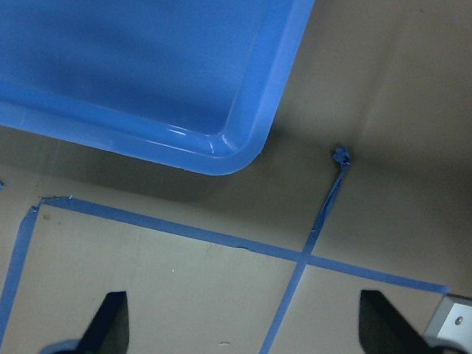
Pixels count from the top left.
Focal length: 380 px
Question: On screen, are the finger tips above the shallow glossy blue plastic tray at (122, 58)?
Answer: Nope.

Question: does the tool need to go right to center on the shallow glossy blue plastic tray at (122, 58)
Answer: Nope.

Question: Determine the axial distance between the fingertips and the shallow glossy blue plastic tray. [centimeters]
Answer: 12.1 cm.

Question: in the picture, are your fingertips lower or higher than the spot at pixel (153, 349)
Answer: Higher.

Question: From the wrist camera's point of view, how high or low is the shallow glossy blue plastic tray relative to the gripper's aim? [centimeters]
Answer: Up: 11.8 cm.

